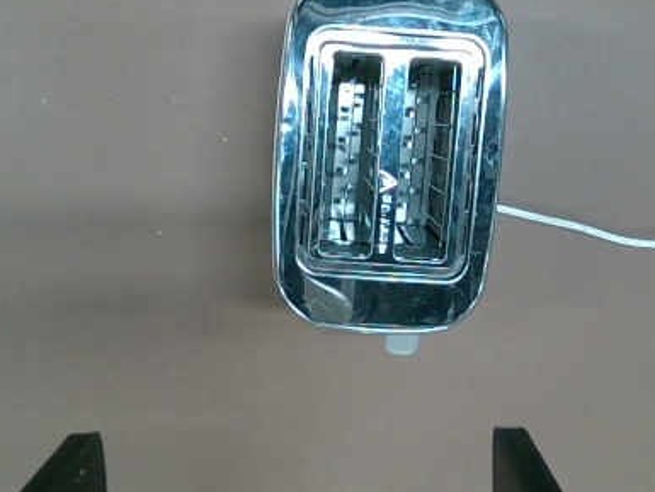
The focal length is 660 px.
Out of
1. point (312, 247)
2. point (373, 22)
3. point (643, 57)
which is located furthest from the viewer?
point (643, 57)

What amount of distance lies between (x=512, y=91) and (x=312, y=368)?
13.08 inches

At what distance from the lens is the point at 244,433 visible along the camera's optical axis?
2.224 ft

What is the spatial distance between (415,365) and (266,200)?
22.1 cm

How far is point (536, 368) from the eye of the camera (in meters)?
0.662

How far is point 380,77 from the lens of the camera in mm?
435

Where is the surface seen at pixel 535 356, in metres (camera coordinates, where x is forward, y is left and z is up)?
(0.660, -0.207, -0.110)

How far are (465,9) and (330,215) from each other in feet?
0.553

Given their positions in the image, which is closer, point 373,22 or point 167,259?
point 373,22

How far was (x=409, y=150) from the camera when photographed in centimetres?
45.4

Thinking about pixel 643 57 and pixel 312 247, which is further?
pixel 643 57

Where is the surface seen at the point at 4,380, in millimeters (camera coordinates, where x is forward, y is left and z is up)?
(669, 322, -133)

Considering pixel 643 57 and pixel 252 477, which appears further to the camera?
pixel 252 477

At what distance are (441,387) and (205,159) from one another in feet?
1.061

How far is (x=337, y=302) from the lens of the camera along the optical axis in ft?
1.511

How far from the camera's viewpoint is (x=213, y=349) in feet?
2.168

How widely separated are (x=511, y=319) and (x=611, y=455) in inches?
7.15

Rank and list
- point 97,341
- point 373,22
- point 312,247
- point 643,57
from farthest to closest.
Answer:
point 97,341 > point 643,57 > point 312,247 > point 373,22

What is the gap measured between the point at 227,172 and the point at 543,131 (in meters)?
0.304

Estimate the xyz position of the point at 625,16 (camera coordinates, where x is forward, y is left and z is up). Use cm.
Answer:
(59.5, -27.9, 21.5)

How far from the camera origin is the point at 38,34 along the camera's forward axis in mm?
602

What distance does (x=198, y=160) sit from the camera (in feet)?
2.048

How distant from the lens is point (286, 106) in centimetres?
43.7
